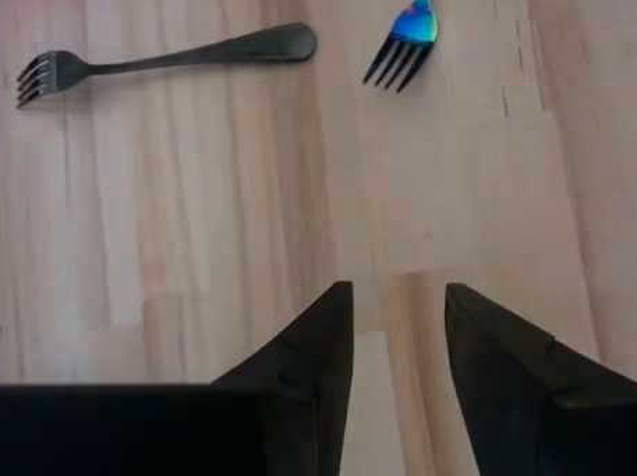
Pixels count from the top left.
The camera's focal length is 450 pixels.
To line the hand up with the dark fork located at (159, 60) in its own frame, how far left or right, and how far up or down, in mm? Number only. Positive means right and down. (-132, -59)
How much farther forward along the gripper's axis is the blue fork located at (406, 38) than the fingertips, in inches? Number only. 5.7
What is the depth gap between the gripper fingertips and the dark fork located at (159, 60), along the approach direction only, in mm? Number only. 180
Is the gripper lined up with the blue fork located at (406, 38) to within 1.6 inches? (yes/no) no
